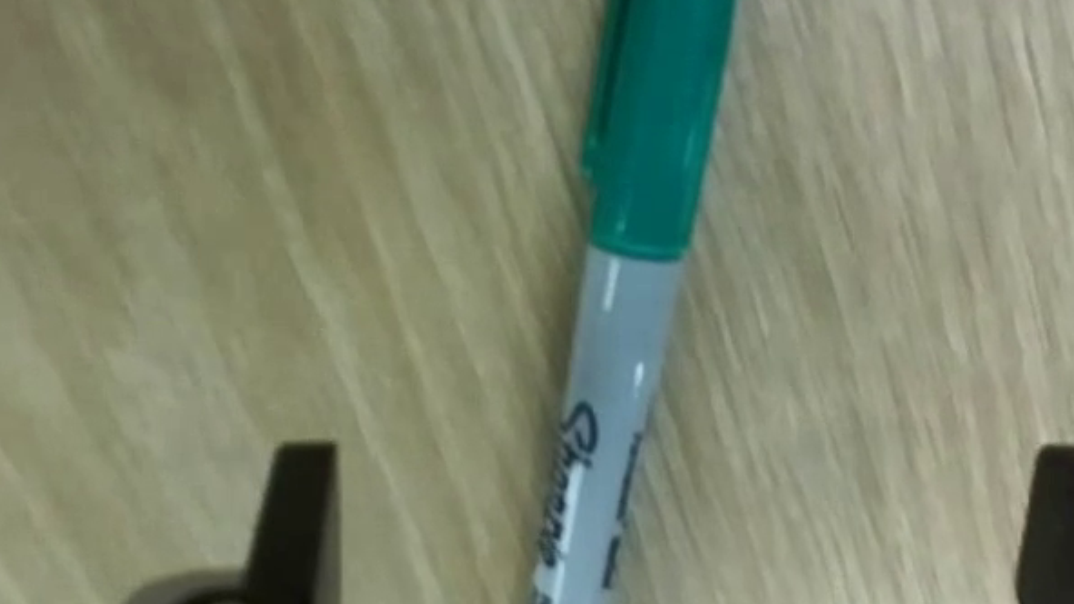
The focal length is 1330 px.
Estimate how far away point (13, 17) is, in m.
0.159
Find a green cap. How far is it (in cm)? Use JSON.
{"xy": [657, 58], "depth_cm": 15.9}
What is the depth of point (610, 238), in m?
0.166
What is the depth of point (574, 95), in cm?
16.8
